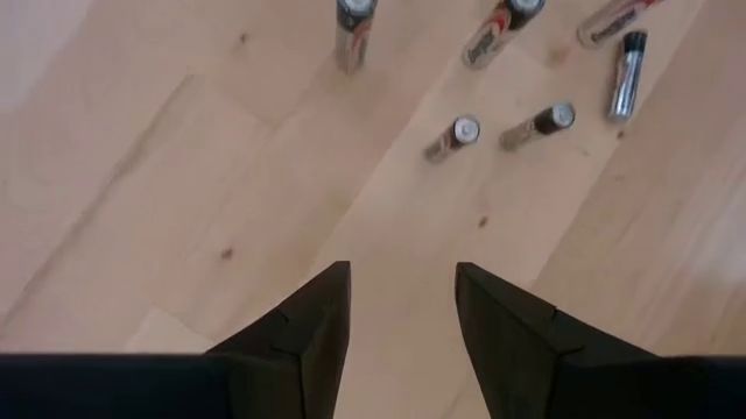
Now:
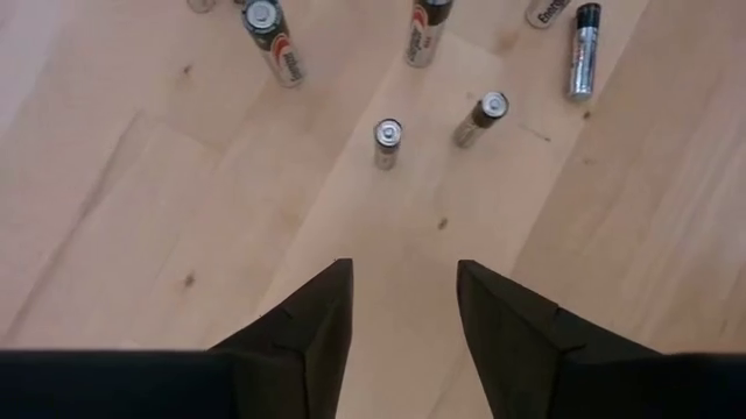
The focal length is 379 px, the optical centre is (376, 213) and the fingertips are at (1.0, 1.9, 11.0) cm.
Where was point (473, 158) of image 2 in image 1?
[519, 163]
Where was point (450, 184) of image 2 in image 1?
[495, 185]
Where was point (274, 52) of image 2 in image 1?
[354, 35]
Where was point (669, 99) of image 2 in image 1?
[694, 128]
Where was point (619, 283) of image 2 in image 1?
[632, 293]
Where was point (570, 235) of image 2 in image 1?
[594, 245]
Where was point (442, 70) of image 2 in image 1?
[495, 74]
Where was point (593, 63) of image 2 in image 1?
[635, 88]
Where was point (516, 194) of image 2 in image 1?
[553, 201]
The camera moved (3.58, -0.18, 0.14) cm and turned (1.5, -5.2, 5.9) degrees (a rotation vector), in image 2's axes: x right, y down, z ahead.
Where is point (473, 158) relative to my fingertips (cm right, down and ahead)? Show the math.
In image 1: (519, 163)
Lens distortion: small
Without the rotation = (519, 163) rotated by (-1.5, 5.2, -5.9) degrees = (553, 155)
Shift in x = 553 − 473 = 80 px
Pixels from centre = 553 − 376 = 177 px
Depth = (focal length × move right − pixels from centre × move ahead) ÷ shift = (379 × 3.58 − 177 × 0.14) ÷ 80 = (1356.82 − 24.78) ÷ 80 = 1332.04 ÷ 80 = 16.7 cm
Right of the camera = (x − centre x) × depth ÷ focal length = (473 − 376) × 16.7 ÷ 379 = 4.3 cm
Down from the camera = (y − centre y) × depth ÷ focal length = (158 − 213) × 16.7 ÷ 379 = -2.4 cm
Offset = (right, down, depth) − fingertips = (4.3, -2.4, 16.7) − (1.0, 1.9, 11.0) = (3.3, -4.3, 5.7) cm
If I closed now, would that point be between the fingertips? no
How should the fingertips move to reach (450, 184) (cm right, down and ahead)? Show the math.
In image 1: (495, 185)
Lens distortion: small
Without the rotation = (495, 185) rotated by (-1.5, 5.2, -5.9) degrees = (530, 180)
Shift in x = 530 − 450 = 80 px
Pixels from centre = 530 − 376 = 154 px
Depth = (focal length × move right − pixels from centre × move ahead) ÷ shift = (379 × 3.58 − 154 × 0.14) ÷ 80 = (1356.82 − 21.56) ÷ 80 = 1335.26 ÷ 80 = 16.7 cm
Right of the camera = (x − centre x) × depth ÷ focal length = (450 − 376) × 16.7 ÷ 379 = 3.3 cm
Down from the camera = (y − centre y) × depth ÷ focal length = (184 − 213) × 16.7 ÷ 379 = -1.3 cm
Offset = (right, down, depth) − fingertips = (3.3, -1.3, 16.7) − (1.0, 1.9, 11.0) = (2.3, -3.2, 5.7) cm
If I closed now, would that point be between the fingertips? no
